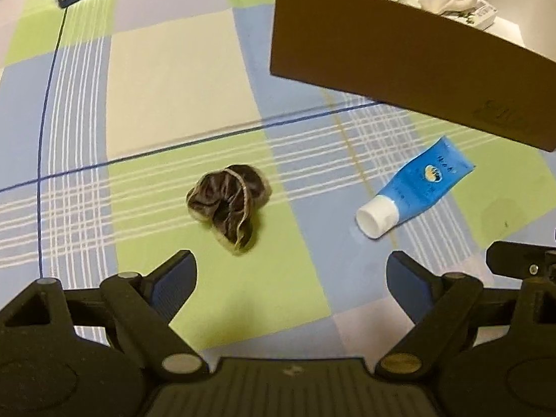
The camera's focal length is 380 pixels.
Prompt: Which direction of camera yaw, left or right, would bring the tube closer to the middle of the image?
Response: right

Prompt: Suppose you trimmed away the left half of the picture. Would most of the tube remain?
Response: yes

